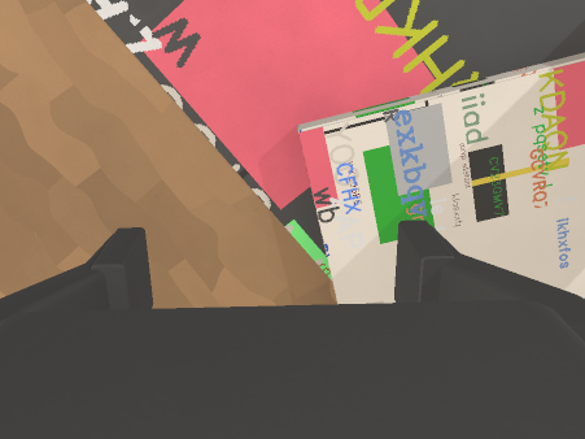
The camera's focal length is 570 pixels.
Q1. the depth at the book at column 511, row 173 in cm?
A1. ~27.5 centimetres

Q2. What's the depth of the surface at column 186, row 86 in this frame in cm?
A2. ~26.5 centimetres

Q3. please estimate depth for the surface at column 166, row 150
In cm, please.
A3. ~27.5 centimetres

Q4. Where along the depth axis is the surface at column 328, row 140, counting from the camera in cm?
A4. ~26.4 centimetres

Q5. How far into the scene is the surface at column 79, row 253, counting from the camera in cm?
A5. ~29.0 centimetres

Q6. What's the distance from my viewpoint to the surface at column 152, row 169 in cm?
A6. ~27.8 centimetres

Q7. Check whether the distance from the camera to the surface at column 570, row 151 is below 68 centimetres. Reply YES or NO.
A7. YES

